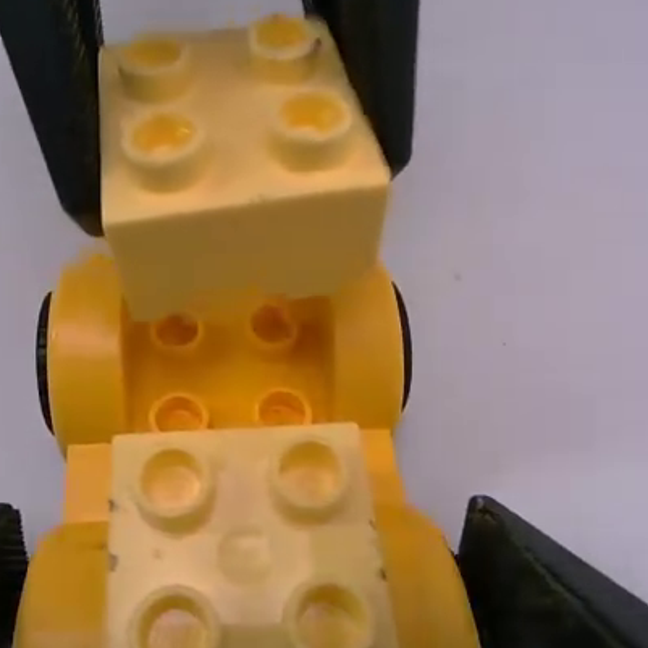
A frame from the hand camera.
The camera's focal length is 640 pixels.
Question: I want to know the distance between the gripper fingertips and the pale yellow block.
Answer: 0.057 m

